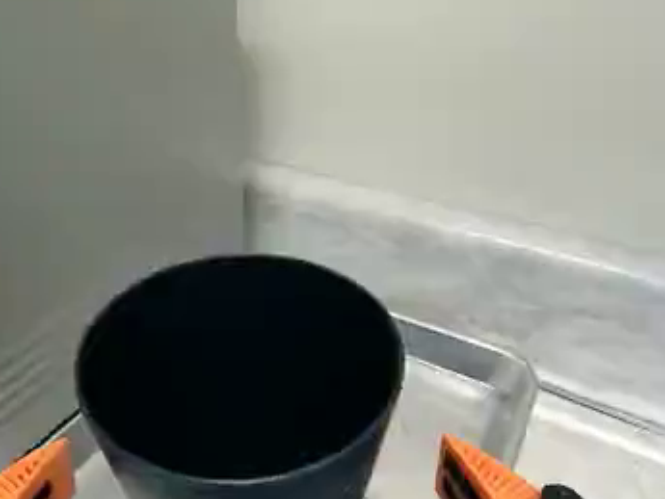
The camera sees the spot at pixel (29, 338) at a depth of 211 mm.
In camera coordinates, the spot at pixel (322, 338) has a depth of 157 mm.
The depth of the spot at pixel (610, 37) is 303 mm.
